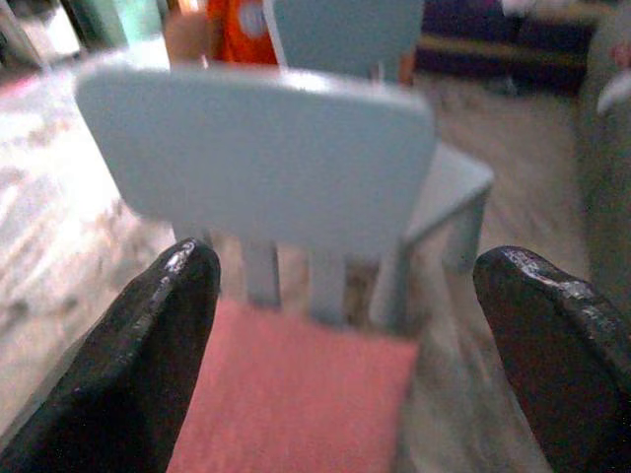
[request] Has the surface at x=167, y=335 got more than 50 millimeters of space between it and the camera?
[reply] Yes.
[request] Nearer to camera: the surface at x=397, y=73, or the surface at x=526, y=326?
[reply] The surface at x=526, y=326.
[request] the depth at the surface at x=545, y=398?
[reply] Roughly 76 millimeters.
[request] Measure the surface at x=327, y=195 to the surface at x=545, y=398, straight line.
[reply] Roughly 332 millimeters.
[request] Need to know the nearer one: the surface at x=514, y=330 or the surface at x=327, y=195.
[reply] The surface at x=514, y=330.
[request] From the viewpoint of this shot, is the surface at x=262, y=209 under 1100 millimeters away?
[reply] Yes.
